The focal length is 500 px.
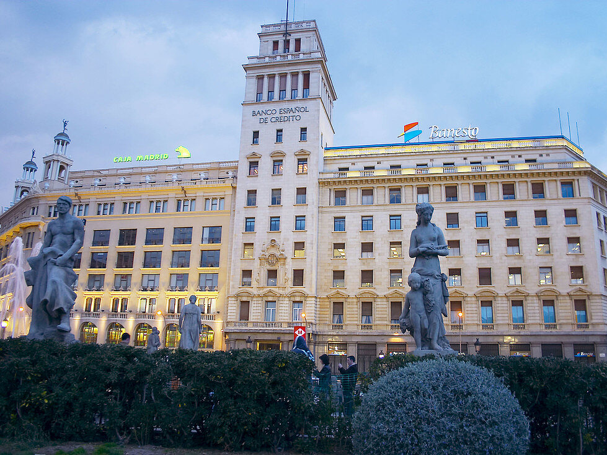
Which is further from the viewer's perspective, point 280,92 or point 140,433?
point 280,92

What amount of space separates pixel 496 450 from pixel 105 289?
193 feet

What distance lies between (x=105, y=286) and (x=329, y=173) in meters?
29.6

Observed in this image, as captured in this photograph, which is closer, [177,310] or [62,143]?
[177,310]

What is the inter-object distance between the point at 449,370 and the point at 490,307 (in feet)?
149

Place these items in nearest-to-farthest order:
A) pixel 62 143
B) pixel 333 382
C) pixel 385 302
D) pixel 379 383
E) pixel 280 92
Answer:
pixel 379 383
pixel 333 382
pixel 385 302
pixel 280 92
pixel 62 143

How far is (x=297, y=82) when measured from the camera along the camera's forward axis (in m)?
59.2

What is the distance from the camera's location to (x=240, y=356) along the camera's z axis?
9497 mm

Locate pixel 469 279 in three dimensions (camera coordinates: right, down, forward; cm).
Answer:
(1673, 521, 4993)

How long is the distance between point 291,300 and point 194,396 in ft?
140

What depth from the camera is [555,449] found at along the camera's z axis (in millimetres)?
8667

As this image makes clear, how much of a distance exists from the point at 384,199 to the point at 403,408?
48173 millimetres

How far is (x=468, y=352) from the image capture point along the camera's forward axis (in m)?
48.3

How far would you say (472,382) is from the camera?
7026 mm

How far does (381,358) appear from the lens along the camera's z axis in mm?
10733

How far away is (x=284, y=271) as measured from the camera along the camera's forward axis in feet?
173

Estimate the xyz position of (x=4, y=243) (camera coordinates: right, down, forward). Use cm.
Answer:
(-4375, 231, 7369)

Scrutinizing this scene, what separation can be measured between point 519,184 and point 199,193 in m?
36.4

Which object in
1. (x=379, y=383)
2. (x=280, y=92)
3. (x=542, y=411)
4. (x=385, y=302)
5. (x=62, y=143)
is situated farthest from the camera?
(x=62, y=143)

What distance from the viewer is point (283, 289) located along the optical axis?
171ft

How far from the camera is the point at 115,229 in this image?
61.6 metres

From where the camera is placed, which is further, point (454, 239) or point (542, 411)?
point (454, 239)

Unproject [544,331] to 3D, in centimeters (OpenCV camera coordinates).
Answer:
(2291, 992, 4699)
